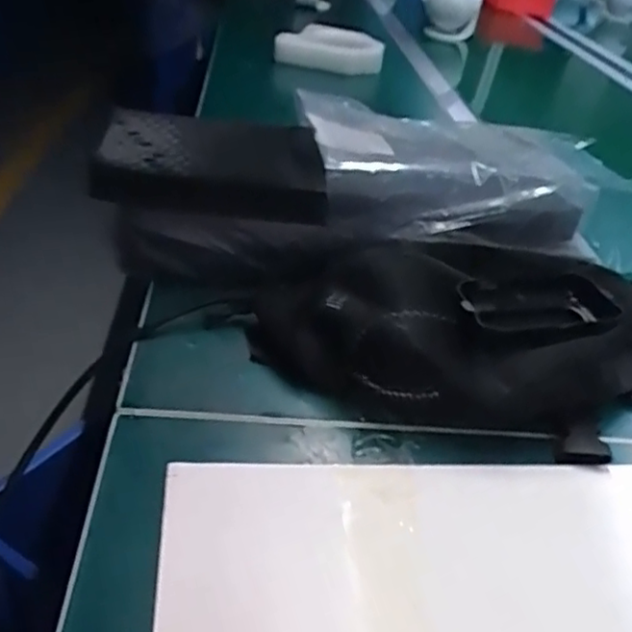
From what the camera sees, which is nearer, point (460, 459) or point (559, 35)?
point (460, 459)

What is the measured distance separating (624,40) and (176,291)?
1.980 m

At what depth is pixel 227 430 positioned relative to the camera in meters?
0.378

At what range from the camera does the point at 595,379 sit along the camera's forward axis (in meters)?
0.429

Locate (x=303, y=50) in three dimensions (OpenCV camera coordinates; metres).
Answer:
(-0.019, -0.404, 1.027)

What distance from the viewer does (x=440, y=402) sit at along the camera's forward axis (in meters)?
0.402

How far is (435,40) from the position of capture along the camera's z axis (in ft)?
4.496

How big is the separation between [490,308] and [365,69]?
2.479 ft

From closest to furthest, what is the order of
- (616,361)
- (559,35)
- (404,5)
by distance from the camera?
1. (616,361)
2. (559,35)
3. (404,5)

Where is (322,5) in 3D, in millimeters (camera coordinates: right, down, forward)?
(15, -674, 1468)

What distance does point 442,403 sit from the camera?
1.321 ft

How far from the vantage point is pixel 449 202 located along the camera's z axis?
0.473 metres

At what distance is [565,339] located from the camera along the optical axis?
432 mm

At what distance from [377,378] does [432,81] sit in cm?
111.5

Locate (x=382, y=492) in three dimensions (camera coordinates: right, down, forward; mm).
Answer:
(35, 92, 346)

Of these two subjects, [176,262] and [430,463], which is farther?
[176,262]

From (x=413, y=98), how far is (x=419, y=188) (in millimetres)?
746

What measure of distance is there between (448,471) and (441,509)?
0.030 meters

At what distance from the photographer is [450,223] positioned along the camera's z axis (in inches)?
18.76

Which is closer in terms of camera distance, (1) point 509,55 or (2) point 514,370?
(2) point 514,370

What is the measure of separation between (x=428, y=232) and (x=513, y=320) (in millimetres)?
93

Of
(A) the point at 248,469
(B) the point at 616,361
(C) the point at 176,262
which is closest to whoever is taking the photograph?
(A) the point at 248,469

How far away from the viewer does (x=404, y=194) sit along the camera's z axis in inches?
18.48
